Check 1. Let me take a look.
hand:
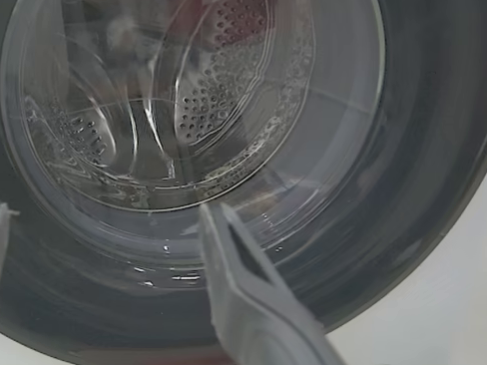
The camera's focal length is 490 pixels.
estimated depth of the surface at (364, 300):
47.5 cm
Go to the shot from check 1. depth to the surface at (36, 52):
33.3 cm
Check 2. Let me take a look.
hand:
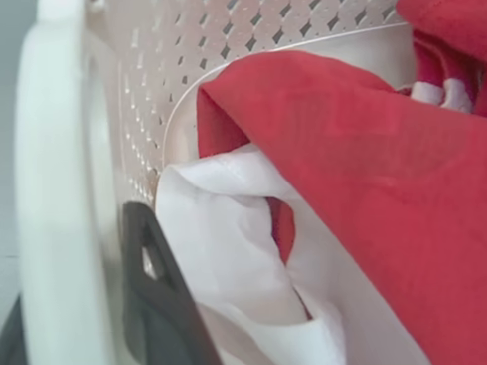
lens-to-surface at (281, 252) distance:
17.6 cm
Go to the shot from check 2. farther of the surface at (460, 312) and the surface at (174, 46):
The surface at (174, 46)
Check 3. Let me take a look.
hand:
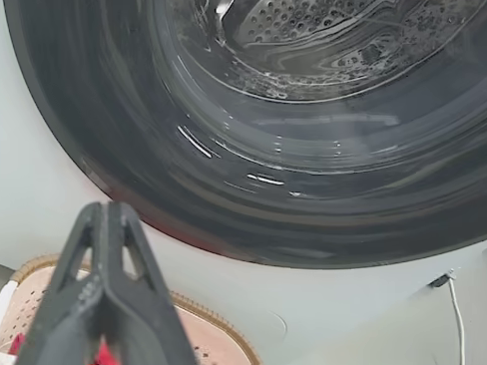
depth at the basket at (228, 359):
53.1 cm
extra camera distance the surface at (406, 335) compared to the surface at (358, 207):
63.0 cm
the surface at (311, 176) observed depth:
46.8 cm
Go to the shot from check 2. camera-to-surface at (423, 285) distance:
14.6 cm
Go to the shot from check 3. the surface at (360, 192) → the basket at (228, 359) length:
22.0 cm
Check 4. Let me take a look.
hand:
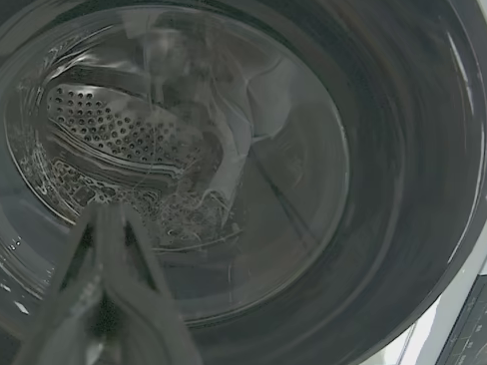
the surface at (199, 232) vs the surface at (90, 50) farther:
The surface at (199, 232)
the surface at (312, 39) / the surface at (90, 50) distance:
14.4 cm
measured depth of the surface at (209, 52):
33.8 cm
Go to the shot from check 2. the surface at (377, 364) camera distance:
14.9 cm
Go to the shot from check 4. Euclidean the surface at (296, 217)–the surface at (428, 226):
8.9 cm
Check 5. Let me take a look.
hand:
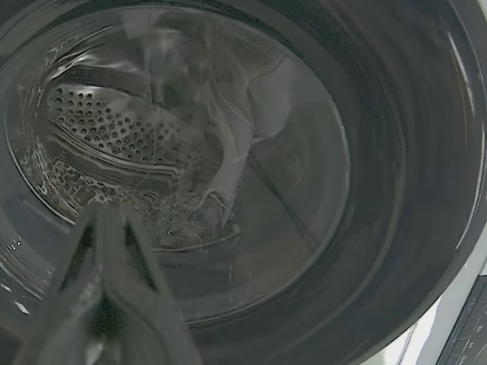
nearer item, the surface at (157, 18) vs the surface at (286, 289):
The surface at (157, 18)
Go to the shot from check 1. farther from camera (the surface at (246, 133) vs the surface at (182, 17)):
The surface at (246, 133)
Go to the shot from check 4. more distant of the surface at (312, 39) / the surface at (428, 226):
The surface at (428, 226)
